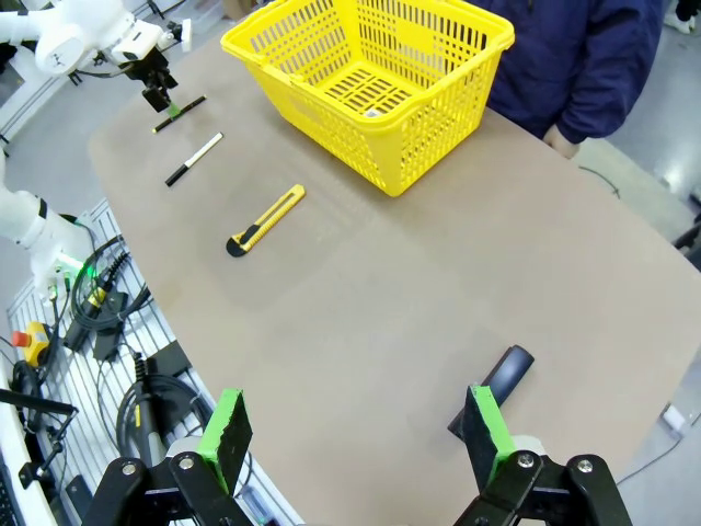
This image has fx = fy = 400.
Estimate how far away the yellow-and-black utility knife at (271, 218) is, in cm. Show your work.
Real size: about 14.4 cm
Edges: (229, 253), (305, 191)
Size in pixels = sqrt((305 - 229)^2 + (253 - 191)^2) = 98 px
Distance from the camera = focal length * real size / size in pixels = 400 * 14.4 / 98 = 58.8 cm
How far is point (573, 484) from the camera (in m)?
0.08
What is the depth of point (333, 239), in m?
0.54
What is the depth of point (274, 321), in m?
0.51
